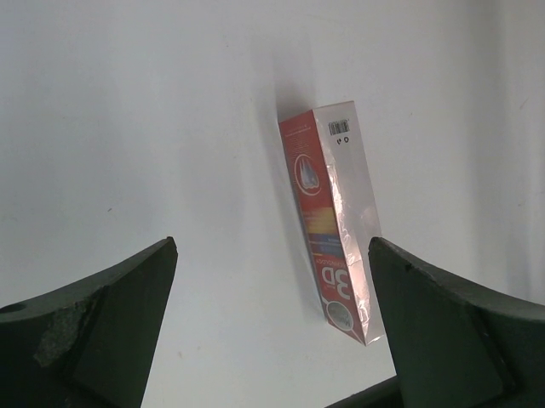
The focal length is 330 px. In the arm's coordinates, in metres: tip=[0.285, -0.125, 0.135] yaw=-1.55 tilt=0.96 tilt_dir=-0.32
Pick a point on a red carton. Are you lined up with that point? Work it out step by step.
Red carton: at (322, 140)
Where the gripper would land if it went straight down: (204, 229)
Offset right in the image ~ 0.074 m
Offset up in the image ~ 0.065 m
Image right, in the arm's axes = (cos(yaw), sin(yaw)) = (cos(-1.55), sin(-1.55)) = (0.021, -1.000)
Image up, in the arm's axes = (-sin(yaw), cos(yaw)) = (1.000, 0.021)
Move = offset right * image right + offset up * image up = 0.074 * (0.021, -1.000) + 0.065 * (1.000, 0.021) = (0.067, -0.073) m
Target = tip + move = (0.285, -0.125) + (0.067, -0.073) = (0.352, -0.198) m
Distance to move = sqrt(0.067**2 + (-0.073)**2) = 0.099 m
Lined up (within 0.02 m)? 0.099 >= 0.02, so no
